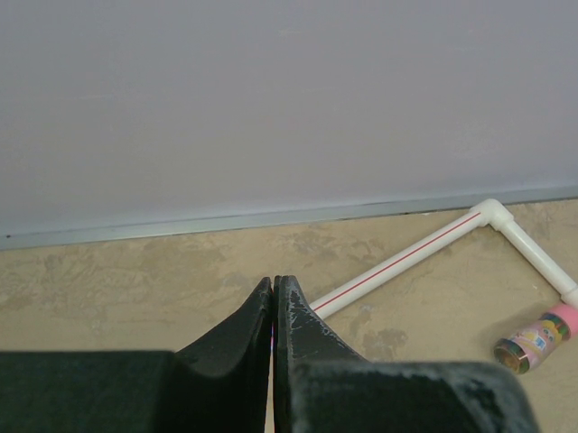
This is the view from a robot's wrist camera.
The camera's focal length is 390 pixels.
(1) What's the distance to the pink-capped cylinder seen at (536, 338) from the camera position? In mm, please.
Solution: Roughly 455 millimeters.
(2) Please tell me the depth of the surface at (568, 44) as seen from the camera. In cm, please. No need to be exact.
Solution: Roughly 42 centimeters.
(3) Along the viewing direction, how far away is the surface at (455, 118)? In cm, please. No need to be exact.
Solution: Roughly 49 centimeters.
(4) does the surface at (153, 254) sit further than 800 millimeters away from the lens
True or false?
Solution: False.
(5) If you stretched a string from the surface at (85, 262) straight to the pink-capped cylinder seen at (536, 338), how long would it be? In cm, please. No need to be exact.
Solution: Roughly 58 centimeters.
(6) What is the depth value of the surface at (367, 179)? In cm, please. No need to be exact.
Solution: Roughly 56 centimeters.
